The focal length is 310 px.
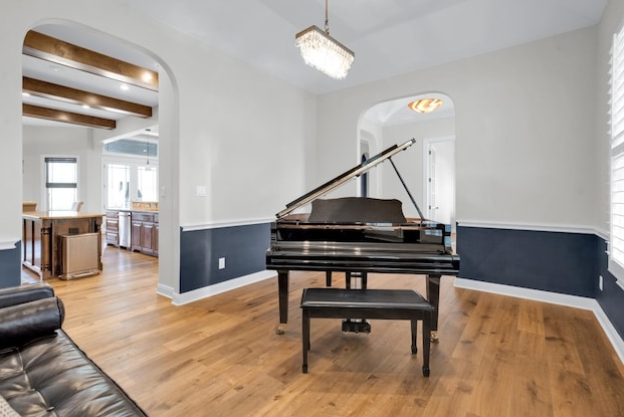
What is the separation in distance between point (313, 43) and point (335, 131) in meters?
2.69

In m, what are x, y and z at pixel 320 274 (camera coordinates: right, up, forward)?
(0.11, -0.94, 4.39)

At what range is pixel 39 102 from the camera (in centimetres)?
579

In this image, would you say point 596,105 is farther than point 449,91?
No

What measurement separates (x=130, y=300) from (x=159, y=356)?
1386mm

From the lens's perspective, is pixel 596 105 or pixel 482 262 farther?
pixel 482 262

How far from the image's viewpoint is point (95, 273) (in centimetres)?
431

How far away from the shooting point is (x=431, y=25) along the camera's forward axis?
10.9 feet

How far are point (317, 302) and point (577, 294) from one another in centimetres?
292

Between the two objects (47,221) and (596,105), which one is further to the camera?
(47,221)

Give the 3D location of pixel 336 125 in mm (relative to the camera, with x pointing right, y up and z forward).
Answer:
(384, 1328, 4930)

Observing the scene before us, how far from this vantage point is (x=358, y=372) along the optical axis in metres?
1.98

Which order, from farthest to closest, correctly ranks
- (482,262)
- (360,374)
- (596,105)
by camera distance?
(482,262), (596,105), (360,374)

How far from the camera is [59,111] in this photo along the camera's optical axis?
6.18 metres

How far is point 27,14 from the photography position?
2.19 metres

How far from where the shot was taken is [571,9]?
287 cm

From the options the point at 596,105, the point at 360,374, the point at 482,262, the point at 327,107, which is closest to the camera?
the point at 360,374

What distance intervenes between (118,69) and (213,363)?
385 cm

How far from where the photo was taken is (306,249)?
2.40m

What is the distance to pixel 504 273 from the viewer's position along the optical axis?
11.6ft

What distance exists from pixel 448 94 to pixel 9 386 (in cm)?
443

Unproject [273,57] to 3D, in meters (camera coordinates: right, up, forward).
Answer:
(-0.48, 1.89, 3.87)

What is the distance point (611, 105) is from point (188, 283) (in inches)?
158
